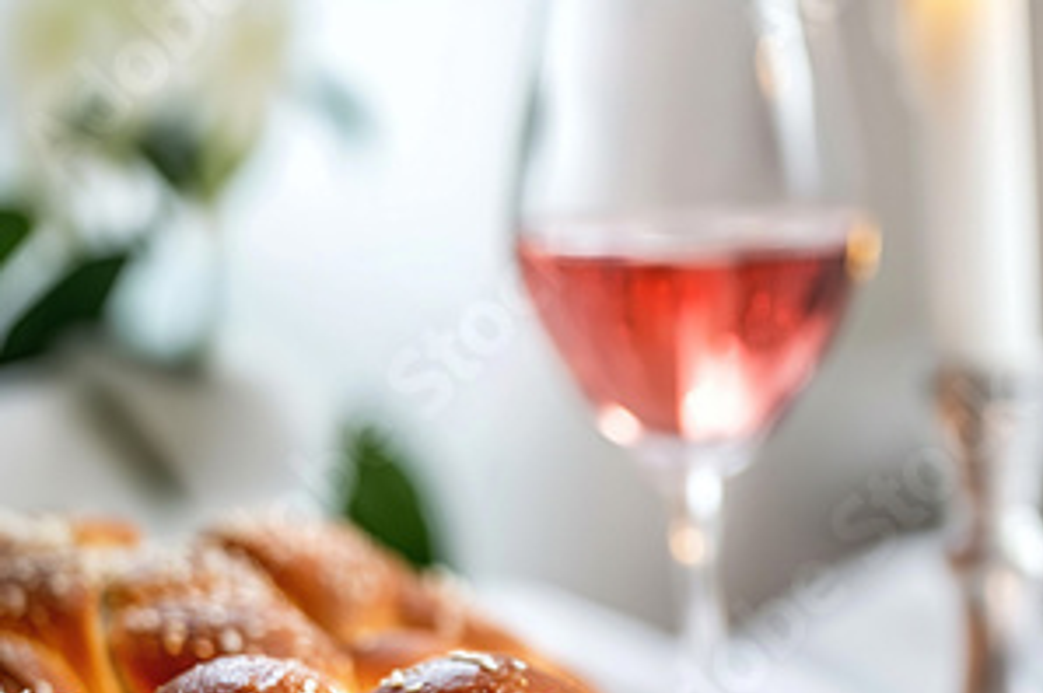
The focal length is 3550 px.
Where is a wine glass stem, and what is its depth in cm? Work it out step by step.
Position in the image: (698, 558)
Edge pixels: (691, 463), (701, 684)
Size in pixels = sqrt((701 - 691)**2 + (684 - 463)**2) = 221 px
Actual size ~ 4.8 cm
Distance from the camera = focal length * actual size / size in pixels = 3550 * 4.8 / 221 = 77.1 cm
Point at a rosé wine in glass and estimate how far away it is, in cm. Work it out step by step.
Position in the image: (694, 316)
Edge pixels: (544, 323), (845, 306)
Size in pixels = sqrt((845 - 544)**2 + (323 - 306)**2) = 301 px
Actual size ~ 6.3 cm
Distance from the camera = focal length * actual size / size in pixels = 3550 * 6.3 / 301 = 74.3 cm
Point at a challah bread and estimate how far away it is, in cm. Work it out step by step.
Position in the image: (365, 593)
Edge pixels: (218, 523), (558, 670)
Size in pixels = sqrt((558 - 218)**2 + (670 - 523)**2) = 370 px
Actual size ~ 8.3 cm
Distance from the camera = focal length * actual size / size in pixels = 3550 * 8.3 / 370 = 79.6 cm
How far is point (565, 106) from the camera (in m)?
0.716
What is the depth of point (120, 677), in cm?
69.9
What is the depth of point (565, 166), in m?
0.719
